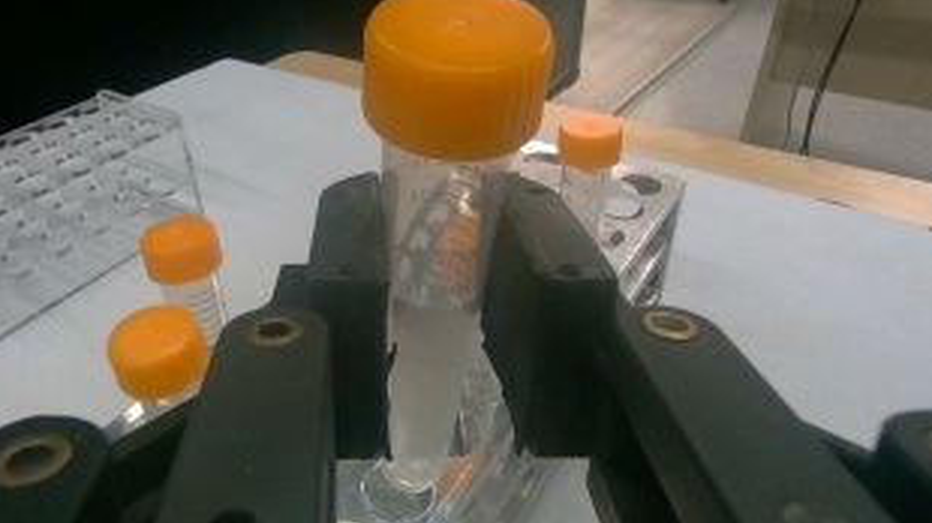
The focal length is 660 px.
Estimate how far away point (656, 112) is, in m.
2.124
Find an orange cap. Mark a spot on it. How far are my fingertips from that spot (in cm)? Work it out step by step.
Where the fingertips would meet: at (438, 275), depth ≈ 11.2 cm
Orange cap: at (160, 353), depth ≈ 14.4 cm
Forward = object depth − fingertip depth = 14.4 − 11.2 = 3.2 cm
Right of the fingertips ≈ -5.9 cm
Down from the fingertips ≈ 1.9 cm
Distance = √(forward² + right² + down²) = √(3.2² + (-5.9)² + 1.9²) = 7.0 cm
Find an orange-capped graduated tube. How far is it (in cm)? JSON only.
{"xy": [587, 139], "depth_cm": 21.5}
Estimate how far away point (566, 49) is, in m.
2.060
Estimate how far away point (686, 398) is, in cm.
6.2
